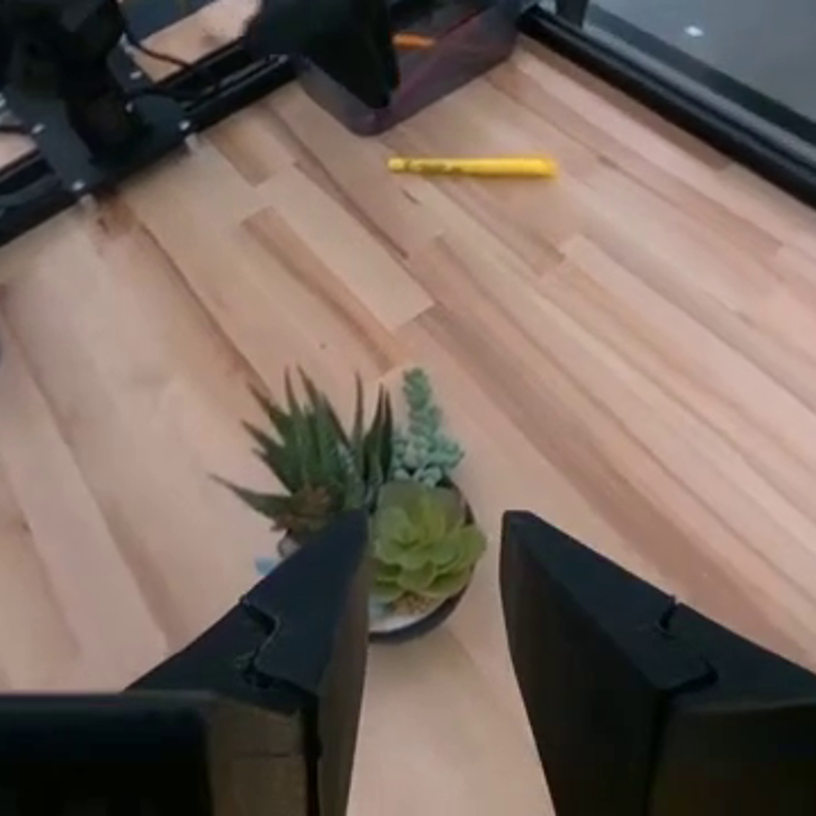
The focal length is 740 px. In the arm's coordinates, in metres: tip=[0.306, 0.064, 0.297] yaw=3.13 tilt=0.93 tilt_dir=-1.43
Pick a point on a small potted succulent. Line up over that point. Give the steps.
Small potted succulent: at (370, 465)
Spot straight below the gripper: (513, 771)
Error right in the picture: about -0.058 m
Error up in the picture: about 0.133 m
Picture right, in the arm's axes = (cos(yaw), sin(yaw)) = (cos(3.13), sin(3.13)) = (-1.000, 0.012)
Picture up, in the arm's axes = (-sin(yaw), cos(yaw)) = (-0.012, -1.000)
Move = error right * picture right + error up * picture up = -0.058 * (-1.000, 0.012) + 0.133 * (-0.012, -1.000) = (0.056, -0.134) m
New position = tip + move = (0.306, 0.064) + (0.056, -0.134) = (0.362, -0.070) m
Distance to move = sqrt(0.056^2 + (-0.134)^2) = 0.145 m
Lined up before moving (within 0.02 m)? 0.145 >= 0.02, so no
